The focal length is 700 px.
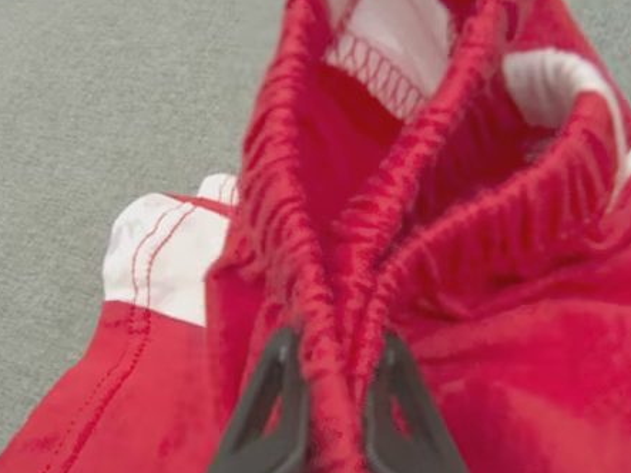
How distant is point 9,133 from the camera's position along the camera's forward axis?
316 mm

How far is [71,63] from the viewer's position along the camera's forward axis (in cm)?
33.9

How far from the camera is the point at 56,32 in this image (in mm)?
366

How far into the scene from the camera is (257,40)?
0.30 meters

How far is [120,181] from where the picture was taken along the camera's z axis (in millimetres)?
271

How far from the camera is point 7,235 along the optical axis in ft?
0.89

